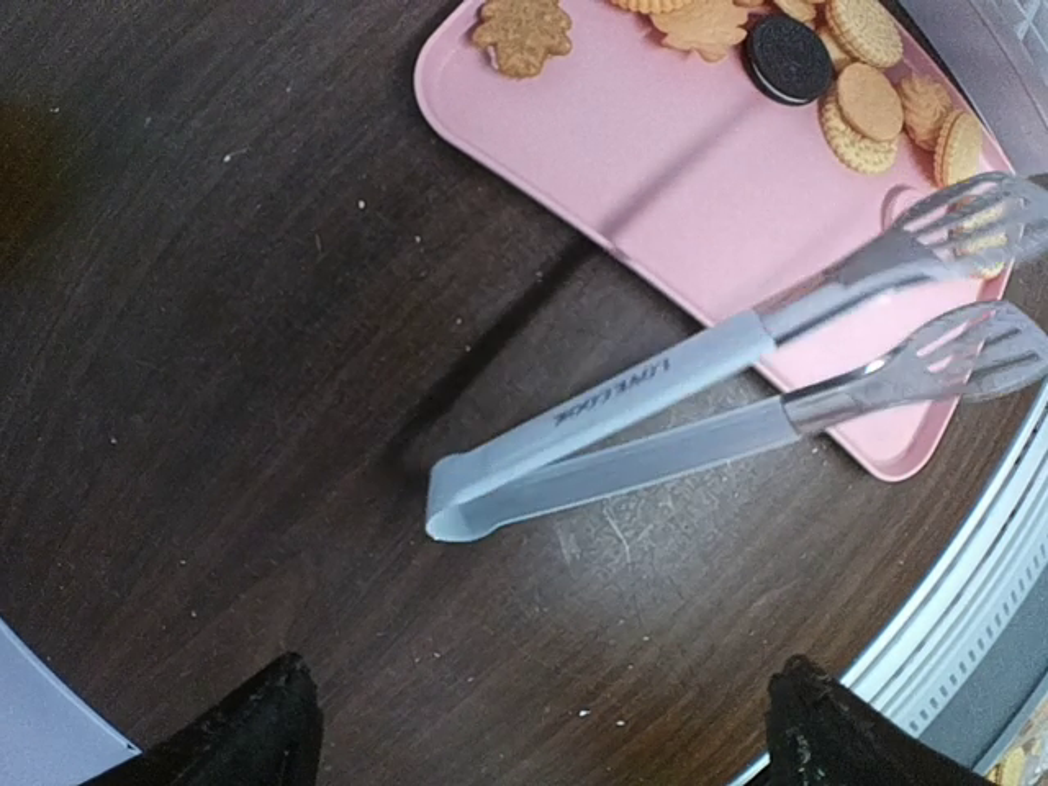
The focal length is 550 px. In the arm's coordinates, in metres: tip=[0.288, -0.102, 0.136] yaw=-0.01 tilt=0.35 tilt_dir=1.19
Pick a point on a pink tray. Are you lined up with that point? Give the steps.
Pink tray: at (714, 187)
Going straight down, the gripper lands at: (502, 507)
Gap right in the image ≈ 0.089 m
Gap up in the image ≈ 0.135 m
Image right, in the arm's axes = (cos(yaw), sin(yaw)) = (cos(-0.01), sin(-0.01)) = (1.000, -0.010)
Image up, in the arm's axes = (-sin(yaw), cos(yaw)) = (0.010, 1.000)
Move = gap right × image right + gap up × image up = 0.089 × (1.000, -0.010) + 0.135 × (0.010, 1.000) = (0.090, 0.134) m
Target = tip + move = (0.288, -0.102) + (0.090, 0.134) = (0.378, 0.032) m
Distance to move = √(0.090² + 0.134²) = 0.161 m
Lined up (within 0.02 m)? 0.161 ≥ 0.02, so no
